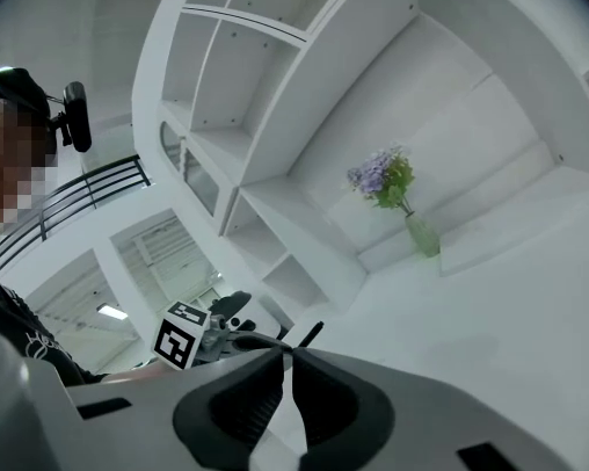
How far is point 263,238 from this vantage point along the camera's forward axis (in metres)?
0.840

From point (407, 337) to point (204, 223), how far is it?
1.633 meters

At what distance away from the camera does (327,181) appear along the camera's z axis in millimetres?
644

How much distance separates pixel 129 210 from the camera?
1.556 m

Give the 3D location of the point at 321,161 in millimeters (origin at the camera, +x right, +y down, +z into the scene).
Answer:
(99, -269, 625)

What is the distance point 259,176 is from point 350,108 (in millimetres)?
367

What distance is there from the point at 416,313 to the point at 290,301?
549 mm

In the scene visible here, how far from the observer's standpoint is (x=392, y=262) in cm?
58.6

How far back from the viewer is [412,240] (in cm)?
51.6

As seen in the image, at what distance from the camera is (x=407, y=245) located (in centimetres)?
53.2

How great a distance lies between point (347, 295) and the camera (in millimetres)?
547

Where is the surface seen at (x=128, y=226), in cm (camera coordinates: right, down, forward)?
(-180.5, -15.7, 147.2)

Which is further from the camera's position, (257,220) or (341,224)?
(257,220)

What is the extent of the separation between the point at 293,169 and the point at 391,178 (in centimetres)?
42.8

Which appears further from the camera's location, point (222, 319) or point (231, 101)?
point (231, 101)

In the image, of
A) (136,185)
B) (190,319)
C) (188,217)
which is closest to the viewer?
(190,319)

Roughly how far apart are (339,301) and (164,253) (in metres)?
3.118

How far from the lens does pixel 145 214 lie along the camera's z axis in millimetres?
1643

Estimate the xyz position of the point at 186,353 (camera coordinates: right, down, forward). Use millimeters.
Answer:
(-136, 144, 165)

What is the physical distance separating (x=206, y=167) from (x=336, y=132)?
46.0 cm

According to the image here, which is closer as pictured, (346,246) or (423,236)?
(423,236)

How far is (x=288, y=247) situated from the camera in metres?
0.529

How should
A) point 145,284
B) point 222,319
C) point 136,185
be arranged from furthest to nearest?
point 145,284
point 136,185
point 222,319
